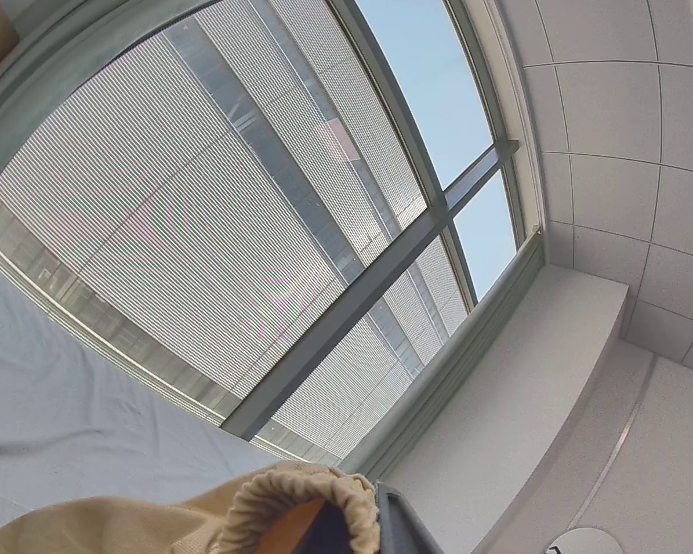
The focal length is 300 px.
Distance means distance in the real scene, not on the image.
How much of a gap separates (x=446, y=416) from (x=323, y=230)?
5.069 ft

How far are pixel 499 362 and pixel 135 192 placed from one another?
2.385 meters

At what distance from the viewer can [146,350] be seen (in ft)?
3.367

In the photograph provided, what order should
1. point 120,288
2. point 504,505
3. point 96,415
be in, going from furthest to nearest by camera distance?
point 504,505
point 120,288
point 96,415

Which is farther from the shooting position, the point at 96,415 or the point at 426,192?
the point at 426,192

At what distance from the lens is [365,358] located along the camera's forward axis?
1.614m

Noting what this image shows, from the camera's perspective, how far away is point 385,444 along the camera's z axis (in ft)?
5.424

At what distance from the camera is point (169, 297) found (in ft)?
3.492

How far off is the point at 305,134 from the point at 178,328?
37.95 inches

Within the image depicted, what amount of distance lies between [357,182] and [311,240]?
1.239 ft

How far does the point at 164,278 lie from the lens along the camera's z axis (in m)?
1.038

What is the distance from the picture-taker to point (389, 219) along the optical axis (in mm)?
1649

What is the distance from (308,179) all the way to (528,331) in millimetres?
1980

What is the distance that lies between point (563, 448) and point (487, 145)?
2507mm

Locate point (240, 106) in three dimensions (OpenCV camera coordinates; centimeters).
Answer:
(-40.7, -67.4, 108.7)

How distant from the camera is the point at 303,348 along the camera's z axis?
1.410m

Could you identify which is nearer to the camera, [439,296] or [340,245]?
[340,245]

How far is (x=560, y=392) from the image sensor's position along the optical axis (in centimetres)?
164.3

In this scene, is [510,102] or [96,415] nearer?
[96,415]

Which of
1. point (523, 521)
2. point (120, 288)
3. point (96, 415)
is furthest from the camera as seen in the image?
point (523, 521)

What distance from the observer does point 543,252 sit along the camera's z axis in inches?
95.84

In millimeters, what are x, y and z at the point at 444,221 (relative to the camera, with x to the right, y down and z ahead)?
(564, -337, 1710)

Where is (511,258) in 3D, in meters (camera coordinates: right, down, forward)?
(1.433, -0.199, 2.437)
